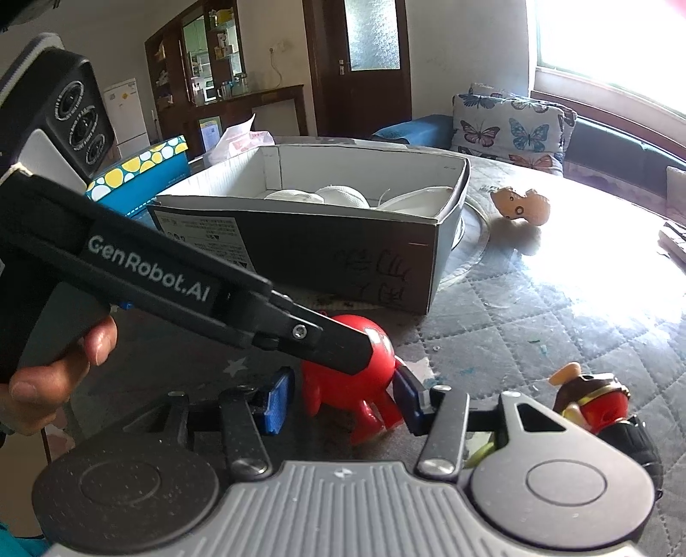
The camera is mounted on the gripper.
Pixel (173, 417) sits 6.9 centimeters from the camera.
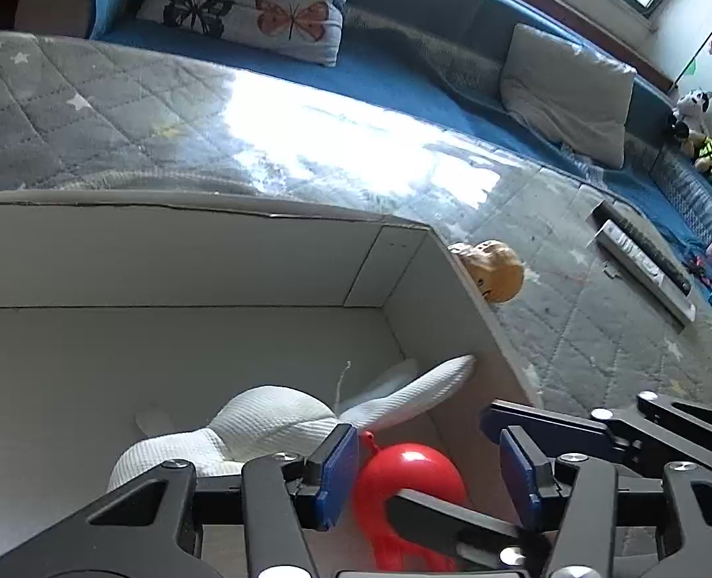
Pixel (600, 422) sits 16.8 centimeters from the camera.
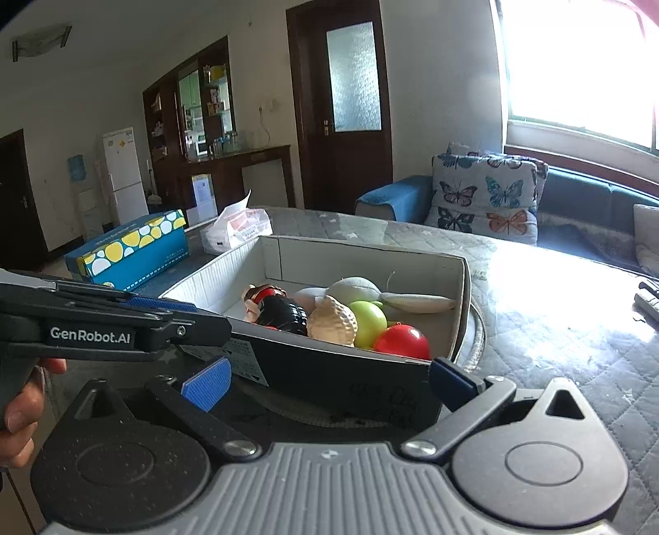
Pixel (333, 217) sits 70.9 centimeters from the camera.
